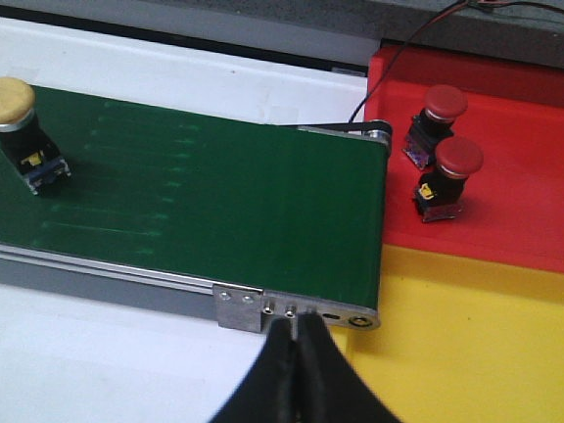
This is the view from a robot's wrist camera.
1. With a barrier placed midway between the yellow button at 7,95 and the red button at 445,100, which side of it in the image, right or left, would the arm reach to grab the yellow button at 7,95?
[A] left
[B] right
A
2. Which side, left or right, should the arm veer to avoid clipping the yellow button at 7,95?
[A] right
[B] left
A
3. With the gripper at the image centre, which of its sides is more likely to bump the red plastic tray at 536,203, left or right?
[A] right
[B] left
A
